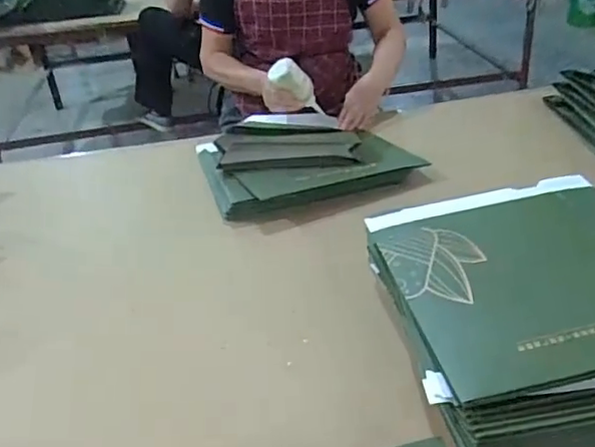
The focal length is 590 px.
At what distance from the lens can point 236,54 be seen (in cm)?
152.0

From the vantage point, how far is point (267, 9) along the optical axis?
1.396 metres

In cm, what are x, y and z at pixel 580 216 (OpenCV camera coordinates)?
(38.0, -0.9, 79.5)

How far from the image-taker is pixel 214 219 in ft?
3.421

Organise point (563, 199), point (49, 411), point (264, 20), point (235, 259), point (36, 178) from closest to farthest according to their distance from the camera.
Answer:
1. point (49, 411)
2. point (563, 199)
3. point (235, 259)
4. point (36, 178)
5. point (264, 20)

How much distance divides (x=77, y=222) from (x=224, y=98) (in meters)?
0.693

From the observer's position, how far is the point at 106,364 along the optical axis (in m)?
0.667

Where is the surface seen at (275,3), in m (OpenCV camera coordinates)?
(-0.050, -0.513, 1.383)

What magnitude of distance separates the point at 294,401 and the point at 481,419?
22.9cm

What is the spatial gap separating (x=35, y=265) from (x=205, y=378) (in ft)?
1.305

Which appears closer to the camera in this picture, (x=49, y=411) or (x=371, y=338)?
(x=49, y=411)

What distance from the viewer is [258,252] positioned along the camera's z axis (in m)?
0.925

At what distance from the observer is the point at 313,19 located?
142.5cm

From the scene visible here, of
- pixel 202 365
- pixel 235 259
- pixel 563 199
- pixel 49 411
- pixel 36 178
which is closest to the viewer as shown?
pixel 49 411

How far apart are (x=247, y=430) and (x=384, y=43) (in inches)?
43.48

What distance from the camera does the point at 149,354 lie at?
2.276 feet

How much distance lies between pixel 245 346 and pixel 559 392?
14.91 inches

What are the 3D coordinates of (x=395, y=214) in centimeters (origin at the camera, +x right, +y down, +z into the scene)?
(13.7, -1.2, 83.0)

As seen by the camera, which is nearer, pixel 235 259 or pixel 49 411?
pixel 49 411

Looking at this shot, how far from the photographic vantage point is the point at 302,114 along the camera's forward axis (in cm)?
137.8

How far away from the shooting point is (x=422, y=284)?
0.714 metres

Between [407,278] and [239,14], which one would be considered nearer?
[407,278]

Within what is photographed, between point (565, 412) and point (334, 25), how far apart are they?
1.061 metres
